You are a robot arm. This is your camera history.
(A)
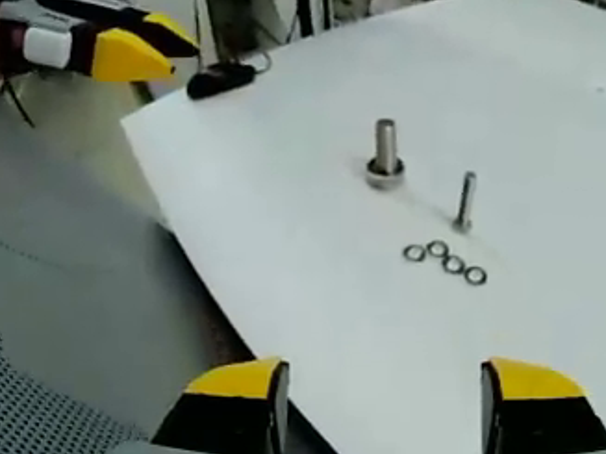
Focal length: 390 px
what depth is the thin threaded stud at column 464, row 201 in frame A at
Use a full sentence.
Looking through the camera, the thin threaded stud at column 464, row 201 in frame A is about 293mm away.
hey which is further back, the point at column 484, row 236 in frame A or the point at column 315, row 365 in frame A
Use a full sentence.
Between the point at column 484, row 236 in frame A and the point at column 315, row 365 in frame A, the more distant from the lens is the point at column 484, row 236 in frame A.
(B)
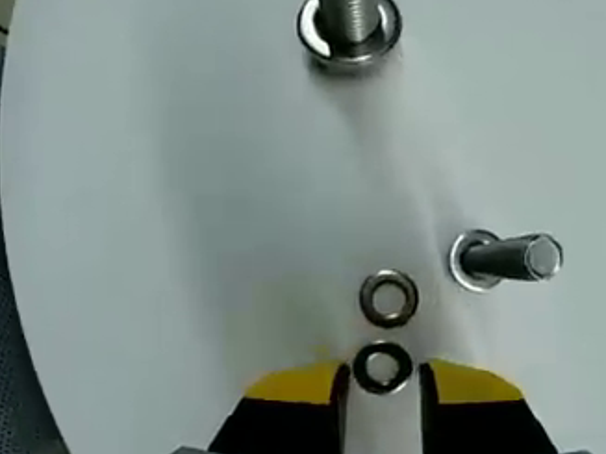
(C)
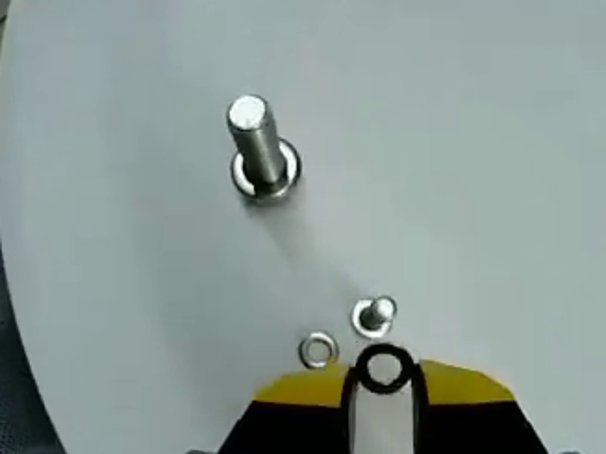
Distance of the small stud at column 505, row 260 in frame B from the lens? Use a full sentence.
The small stud at column 505, row 260 in frame B is at a depth of 77mm.
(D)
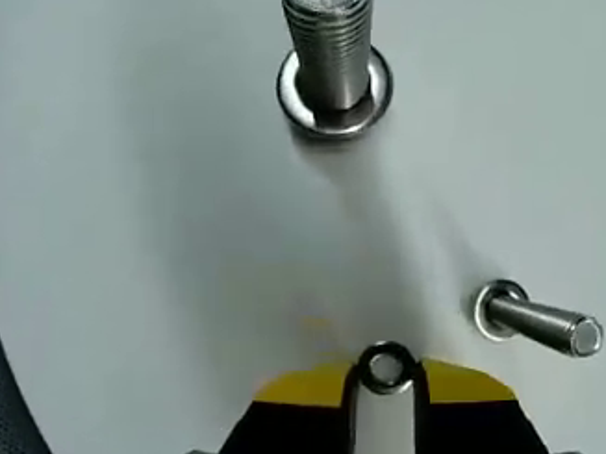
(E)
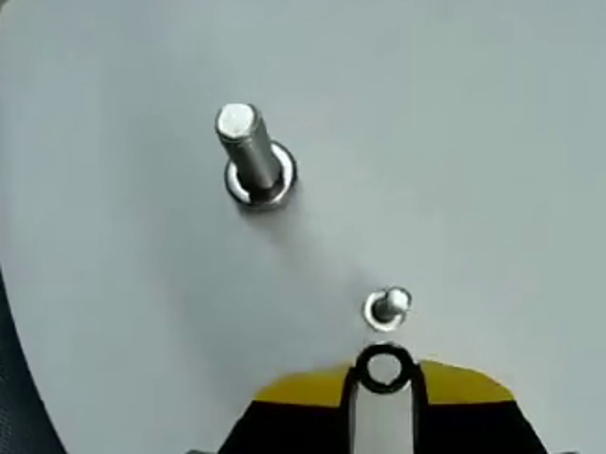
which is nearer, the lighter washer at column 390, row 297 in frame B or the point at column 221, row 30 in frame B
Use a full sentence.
Of the point at column 221, row 30 in frame B and the lighter washer at column 390, row 297 in frame B, the one nearer the lens is the lighter washer at column 390, row 297 in frame B.
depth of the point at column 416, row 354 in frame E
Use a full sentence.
The point at column 416, row 354 in frame E sits 179mm from the camera.
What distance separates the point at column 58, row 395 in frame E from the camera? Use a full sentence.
Judging by eye, the point at column 58, row 395 in frame E is 190mm from the camera.
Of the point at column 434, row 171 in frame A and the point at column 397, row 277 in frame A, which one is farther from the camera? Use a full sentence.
Checking the point at column 397, row 277 in frame A against the point at column 434, row 171 in frame A, the farther from the camera turns out to be the point at column 434, row 171 in frame A.
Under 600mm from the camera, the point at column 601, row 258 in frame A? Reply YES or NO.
YES
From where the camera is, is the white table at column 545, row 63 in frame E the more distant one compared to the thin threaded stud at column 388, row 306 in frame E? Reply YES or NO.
YES
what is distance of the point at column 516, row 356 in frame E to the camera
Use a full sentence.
In camera coordinates, the point at column 516, row 356 in frame E has a depth of 172mm.
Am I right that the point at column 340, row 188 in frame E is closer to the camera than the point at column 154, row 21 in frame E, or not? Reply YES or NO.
YES
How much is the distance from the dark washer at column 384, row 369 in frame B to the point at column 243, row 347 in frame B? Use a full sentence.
The dark washer at column 384, row 369 in frame B and the point at column 243, row 347 in frame B are 49mm apart.
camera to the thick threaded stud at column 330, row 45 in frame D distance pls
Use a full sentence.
Looking through the camera, the thick threaded stud at column 330, row 45 in frame D is about 80mm away.
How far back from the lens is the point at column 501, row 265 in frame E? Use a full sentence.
The scene depth at the point at column 501, row 265 in frame E is 185mm.
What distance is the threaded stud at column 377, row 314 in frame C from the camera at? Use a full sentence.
The range from the camera to the threaded stud at column 377, row 314 in frame C is 190mm.
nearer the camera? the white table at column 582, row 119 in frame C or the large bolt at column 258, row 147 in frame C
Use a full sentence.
Of the white table at column 582, row 119 in frame C and the large bolt at column 258, row 147 in frame C, the shallower in depth is the large bolt.
